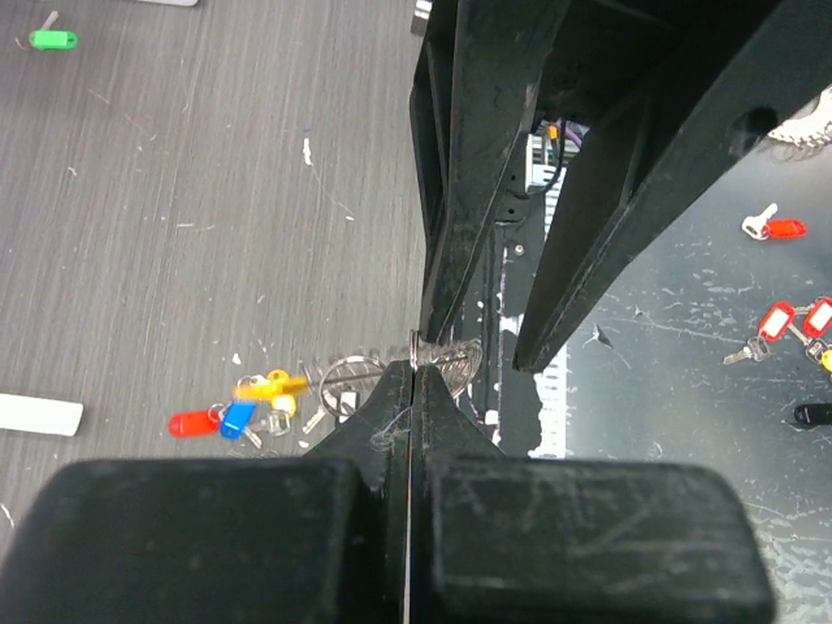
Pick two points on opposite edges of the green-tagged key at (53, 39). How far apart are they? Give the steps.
Actual size: about 4.8 cm
Opposite edges: (30, 39), (77, 39)
Apparent size = 77 - 30 = 47 px
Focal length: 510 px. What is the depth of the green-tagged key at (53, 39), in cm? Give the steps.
Depth = focal length * actual size / apparent size = 510 * 4.8 / 47 = 52.1 cm
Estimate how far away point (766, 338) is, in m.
0.530
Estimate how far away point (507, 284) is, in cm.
52.8
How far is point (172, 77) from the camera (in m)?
0.562
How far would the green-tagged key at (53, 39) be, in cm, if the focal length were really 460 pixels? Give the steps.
Depth = focal length * actual size / apparent size = 460 * 4.8 / 47 = 47.0 cm
